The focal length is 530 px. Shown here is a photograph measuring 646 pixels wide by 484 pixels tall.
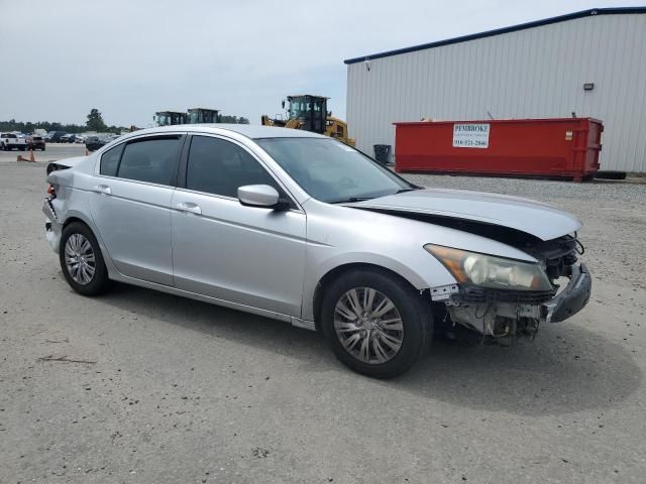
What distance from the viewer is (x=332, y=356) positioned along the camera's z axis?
3.77m

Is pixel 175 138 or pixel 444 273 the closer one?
pixel 444 273

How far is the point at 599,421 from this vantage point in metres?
2.93

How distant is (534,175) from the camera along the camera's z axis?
1788 centimetres

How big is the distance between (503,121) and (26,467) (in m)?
18.1

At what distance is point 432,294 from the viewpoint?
10.2 ft

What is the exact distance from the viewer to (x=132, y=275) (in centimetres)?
456

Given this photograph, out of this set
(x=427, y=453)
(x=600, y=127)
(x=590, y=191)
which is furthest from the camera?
(x=600, y=127)

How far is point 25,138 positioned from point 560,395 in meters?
51.9

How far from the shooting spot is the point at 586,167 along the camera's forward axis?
55.7 feet

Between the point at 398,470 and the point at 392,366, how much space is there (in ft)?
2.78

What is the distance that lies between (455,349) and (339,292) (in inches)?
44.7

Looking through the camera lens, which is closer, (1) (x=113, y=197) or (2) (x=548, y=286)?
(2) (x=548, y=286)

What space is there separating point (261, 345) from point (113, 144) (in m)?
2.47

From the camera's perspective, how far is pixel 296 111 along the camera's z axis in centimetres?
2742

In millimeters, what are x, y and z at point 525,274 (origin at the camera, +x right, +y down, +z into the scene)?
(1150, 186, 3020)

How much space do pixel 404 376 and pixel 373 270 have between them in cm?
73

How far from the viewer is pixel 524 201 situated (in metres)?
4.14

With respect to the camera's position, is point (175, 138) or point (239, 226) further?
point (175, 138)

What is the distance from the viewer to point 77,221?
16.3 feet

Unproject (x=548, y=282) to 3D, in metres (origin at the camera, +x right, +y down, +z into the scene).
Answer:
(1.30, 0.24, 3.06)

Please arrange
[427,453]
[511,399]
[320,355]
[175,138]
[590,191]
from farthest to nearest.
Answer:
1. [590,191]
2. [175,138]
3. [320,355]
4. [511,399]
5. [427,453]

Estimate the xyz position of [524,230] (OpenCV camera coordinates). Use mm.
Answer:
(1183, -68, 3123)
